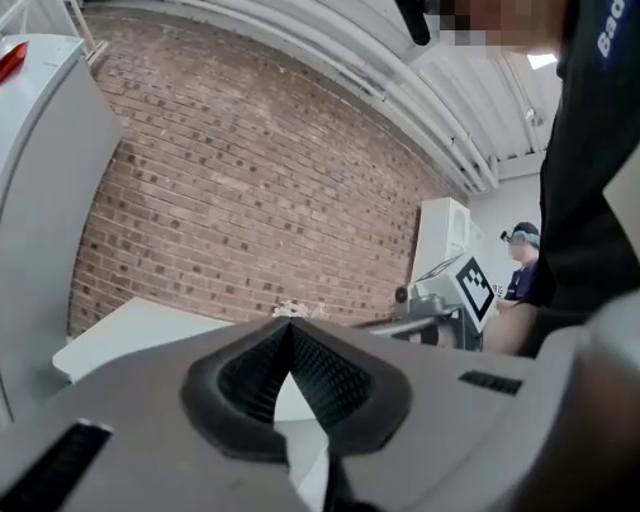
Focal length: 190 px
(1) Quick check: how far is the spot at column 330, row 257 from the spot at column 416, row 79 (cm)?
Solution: That's roughly 147.8 cm.
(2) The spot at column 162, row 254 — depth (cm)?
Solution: Somewhere near 73.4 cm.
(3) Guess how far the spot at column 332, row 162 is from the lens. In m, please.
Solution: 1.183 m from the camera.
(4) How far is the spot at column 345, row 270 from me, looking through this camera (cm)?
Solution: Looks like 129.1 cm.
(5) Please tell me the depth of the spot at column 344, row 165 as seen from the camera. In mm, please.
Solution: 1233 mm or so.
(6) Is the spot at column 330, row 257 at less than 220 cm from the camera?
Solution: Yes
